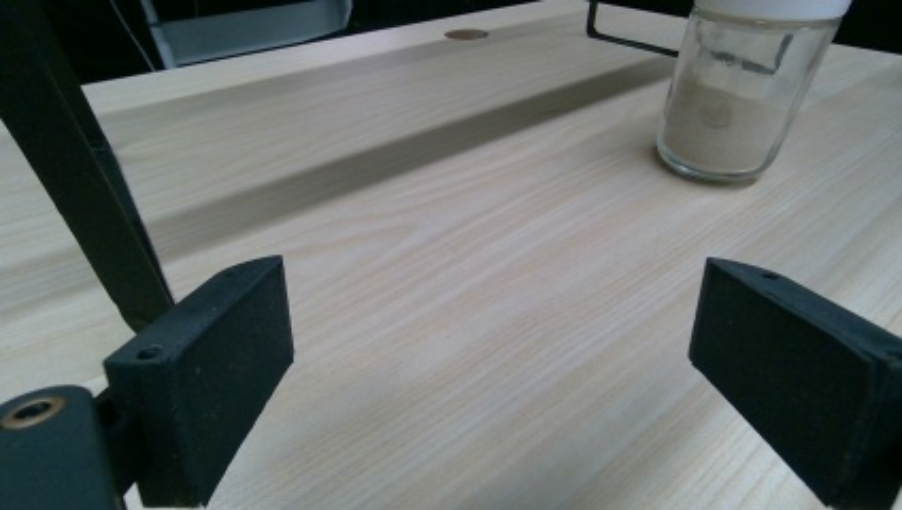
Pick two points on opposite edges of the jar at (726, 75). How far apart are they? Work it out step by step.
Actual size ≈ 5.0 cm
Edge pixels: (677, 59), (800, 100)
Apparent size = √((800 - 677)² + (100 - 59)²) = 130 px
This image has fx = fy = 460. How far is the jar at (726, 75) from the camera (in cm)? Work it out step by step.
Depth = focal length × actual size / apparent size = 460 × 5.0 / 130 = 17.7 cm
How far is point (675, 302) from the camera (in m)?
0.153
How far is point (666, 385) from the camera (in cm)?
12.8
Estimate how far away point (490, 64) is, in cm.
36.2
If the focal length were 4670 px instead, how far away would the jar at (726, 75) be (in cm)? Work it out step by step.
Depth = focal length × actual size / apparent size = 4670 × 5.0 / 130 = 179.6 cm
